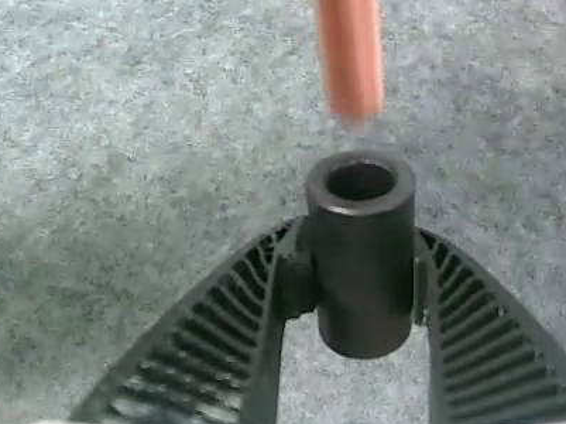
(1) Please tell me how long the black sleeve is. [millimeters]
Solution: About 42 millimetres.
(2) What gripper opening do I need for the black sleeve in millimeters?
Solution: About 26 millimetres.
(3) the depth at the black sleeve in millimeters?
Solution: About 115 millimetres.
